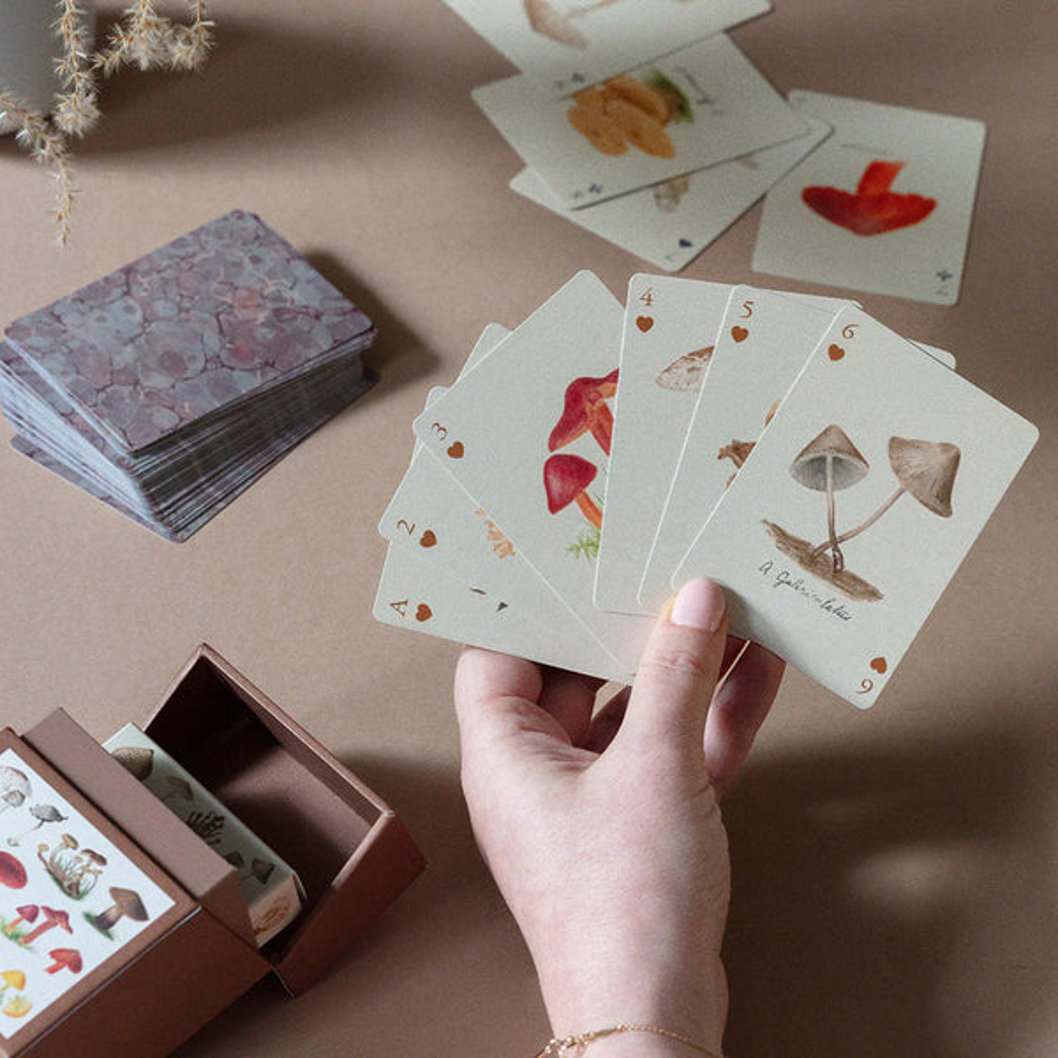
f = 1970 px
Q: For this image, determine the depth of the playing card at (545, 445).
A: 53.9 cm.
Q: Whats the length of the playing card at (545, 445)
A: 9.9 cm.
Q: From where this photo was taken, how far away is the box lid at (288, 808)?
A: 53.0 cm.
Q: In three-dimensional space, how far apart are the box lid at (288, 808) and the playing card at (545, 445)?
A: 12.0 cm.
